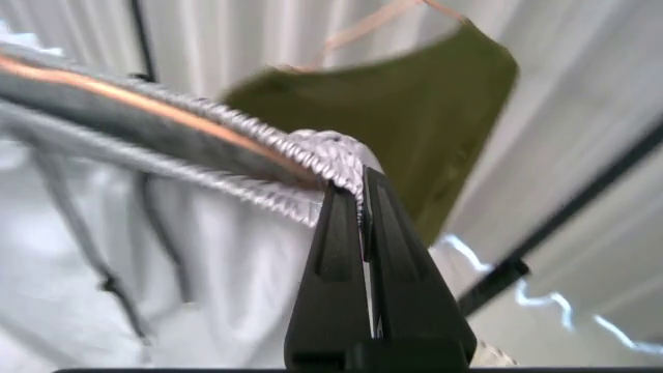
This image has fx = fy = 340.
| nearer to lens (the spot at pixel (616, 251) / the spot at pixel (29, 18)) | The spot at pixel (616, 251) |
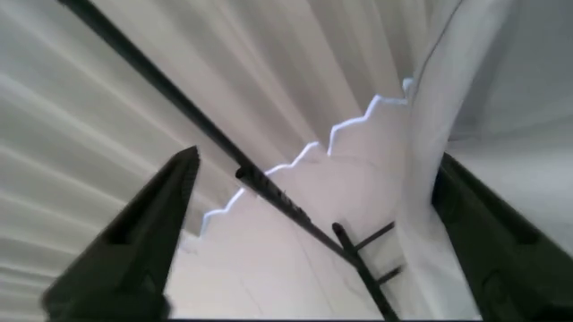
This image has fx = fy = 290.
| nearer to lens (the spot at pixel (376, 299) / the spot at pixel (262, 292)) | The spot at pixel (376, 299) |
